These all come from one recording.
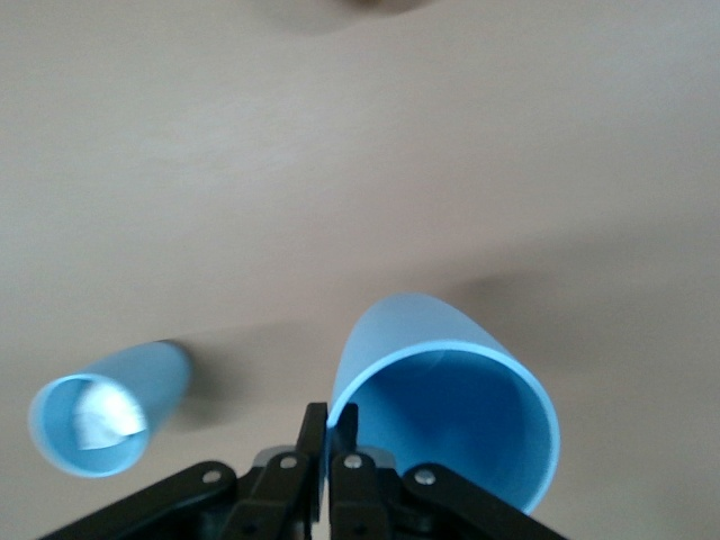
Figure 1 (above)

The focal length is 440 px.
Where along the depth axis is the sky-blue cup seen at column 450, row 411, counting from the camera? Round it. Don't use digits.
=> Eight inches.
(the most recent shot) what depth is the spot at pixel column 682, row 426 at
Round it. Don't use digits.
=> Sixteen inches.
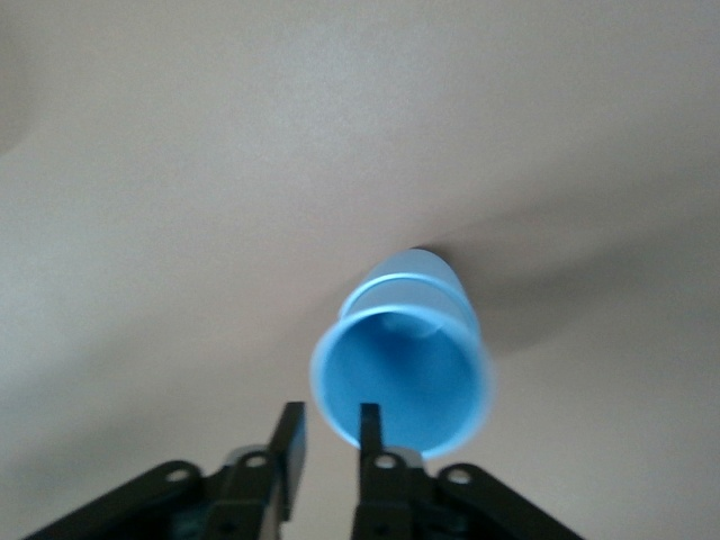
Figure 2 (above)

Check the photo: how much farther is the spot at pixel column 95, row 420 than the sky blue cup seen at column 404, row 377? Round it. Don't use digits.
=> Seven inches.
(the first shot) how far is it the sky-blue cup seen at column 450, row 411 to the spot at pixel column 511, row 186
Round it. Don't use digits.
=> Nine inches.
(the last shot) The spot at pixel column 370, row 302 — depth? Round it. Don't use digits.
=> Eight inches.
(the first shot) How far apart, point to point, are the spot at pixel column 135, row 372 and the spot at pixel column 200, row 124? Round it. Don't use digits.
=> Eight inches.
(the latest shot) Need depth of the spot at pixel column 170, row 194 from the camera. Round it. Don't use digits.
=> Fourteen inches.
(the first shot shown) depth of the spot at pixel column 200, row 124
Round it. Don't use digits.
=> Fourteen inches.
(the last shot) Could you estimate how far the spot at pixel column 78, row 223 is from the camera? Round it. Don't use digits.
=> Fifteen inches.
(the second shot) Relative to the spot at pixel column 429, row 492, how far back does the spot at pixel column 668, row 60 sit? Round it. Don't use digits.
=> Six inches.
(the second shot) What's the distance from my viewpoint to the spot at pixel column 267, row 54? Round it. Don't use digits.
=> Twelve inches.
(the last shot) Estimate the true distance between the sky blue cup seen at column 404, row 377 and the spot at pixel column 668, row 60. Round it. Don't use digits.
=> Ten inches.
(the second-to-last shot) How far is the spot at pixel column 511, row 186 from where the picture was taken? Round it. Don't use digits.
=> Fourteen inches.
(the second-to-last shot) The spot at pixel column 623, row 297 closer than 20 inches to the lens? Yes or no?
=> Yes.
